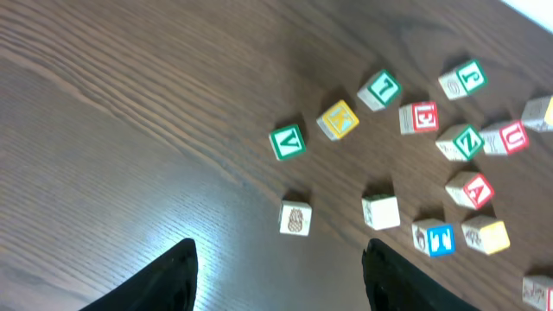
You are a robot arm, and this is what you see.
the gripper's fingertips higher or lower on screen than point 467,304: Higher.
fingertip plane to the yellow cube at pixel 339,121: 21.1 cm.
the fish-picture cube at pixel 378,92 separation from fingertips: 25.2 cm.
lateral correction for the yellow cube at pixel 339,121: Right.
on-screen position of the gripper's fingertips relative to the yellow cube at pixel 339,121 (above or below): Below.
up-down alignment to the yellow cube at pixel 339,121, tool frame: Down 2.5 cm.
